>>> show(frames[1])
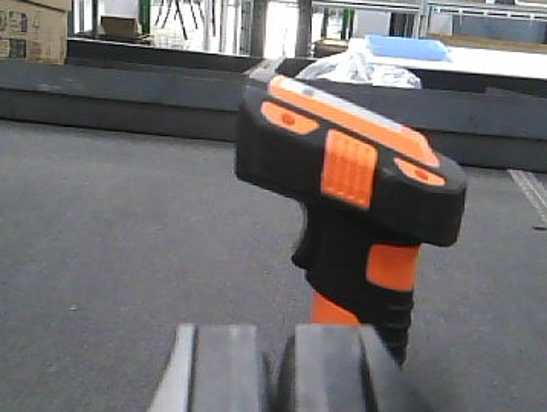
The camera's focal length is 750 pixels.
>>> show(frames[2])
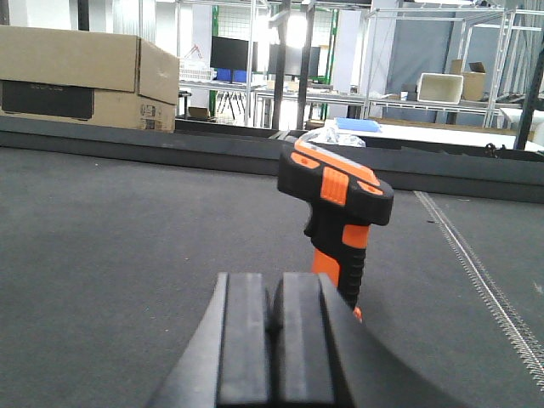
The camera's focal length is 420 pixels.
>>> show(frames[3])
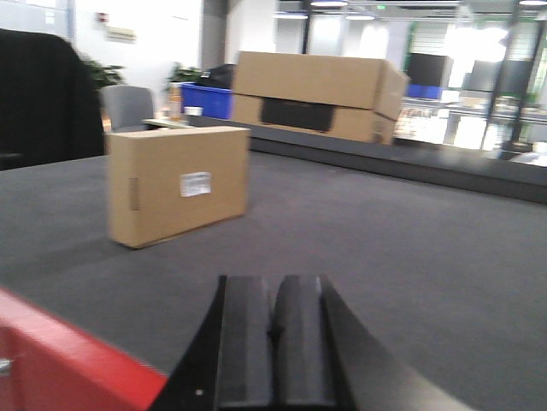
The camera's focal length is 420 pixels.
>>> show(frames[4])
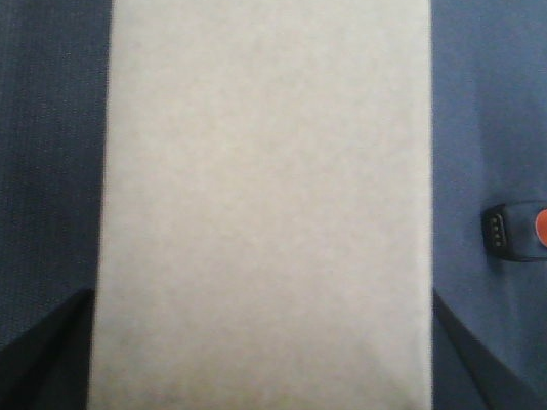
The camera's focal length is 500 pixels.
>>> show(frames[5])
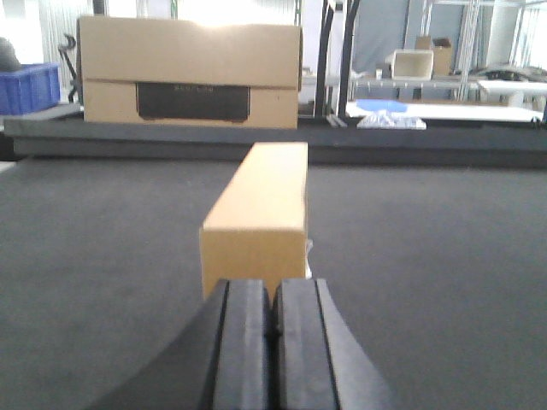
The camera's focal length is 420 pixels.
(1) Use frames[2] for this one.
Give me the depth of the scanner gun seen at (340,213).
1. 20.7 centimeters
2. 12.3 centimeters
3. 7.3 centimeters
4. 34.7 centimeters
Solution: 4
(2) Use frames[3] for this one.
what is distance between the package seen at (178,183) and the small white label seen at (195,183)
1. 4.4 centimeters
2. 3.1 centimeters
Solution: 2
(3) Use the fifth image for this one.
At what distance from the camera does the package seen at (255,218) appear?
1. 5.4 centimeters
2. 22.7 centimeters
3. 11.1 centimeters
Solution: 2
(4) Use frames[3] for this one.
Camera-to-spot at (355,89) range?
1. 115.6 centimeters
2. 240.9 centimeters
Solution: 1
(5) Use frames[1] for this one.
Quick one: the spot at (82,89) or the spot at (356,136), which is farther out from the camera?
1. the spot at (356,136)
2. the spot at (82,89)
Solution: 2
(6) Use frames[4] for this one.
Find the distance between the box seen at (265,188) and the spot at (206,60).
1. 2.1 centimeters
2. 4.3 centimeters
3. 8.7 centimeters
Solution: 1
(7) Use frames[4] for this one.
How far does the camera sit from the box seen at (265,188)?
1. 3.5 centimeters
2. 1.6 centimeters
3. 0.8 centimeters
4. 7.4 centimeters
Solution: 4
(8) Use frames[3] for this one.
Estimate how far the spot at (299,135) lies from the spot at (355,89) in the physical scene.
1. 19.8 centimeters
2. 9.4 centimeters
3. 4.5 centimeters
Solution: 1
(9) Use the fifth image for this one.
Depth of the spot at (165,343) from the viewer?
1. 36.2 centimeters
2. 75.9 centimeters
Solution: 1
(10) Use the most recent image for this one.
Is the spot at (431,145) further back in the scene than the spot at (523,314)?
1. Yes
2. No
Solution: 1
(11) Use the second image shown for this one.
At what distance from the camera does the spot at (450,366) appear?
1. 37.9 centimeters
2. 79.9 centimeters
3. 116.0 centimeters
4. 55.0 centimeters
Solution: 1
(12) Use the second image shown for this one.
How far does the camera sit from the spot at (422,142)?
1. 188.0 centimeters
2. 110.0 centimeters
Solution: 1
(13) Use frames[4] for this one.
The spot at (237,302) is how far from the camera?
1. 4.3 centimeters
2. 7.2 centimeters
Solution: 2
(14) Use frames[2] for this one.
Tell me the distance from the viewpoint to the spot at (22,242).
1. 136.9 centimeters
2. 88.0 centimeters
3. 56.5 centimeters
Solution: 3
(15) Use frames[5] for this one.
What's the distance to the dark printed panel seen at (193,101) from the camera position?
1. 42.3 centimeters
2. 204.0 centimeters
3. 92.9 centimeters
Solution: 3
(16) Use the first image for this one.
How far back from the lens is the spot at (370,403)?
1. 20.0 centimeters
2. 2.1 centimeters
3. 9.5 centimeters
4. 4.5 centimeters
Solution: 3
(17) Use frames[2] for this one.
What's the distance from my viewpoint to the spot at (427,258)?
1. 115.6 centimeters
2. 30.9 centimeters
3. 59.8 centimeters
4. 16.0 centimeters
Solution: 3
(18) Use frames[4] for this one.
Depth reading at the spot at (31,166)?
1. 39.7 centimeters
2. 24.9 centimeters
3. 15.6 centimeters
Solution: 2
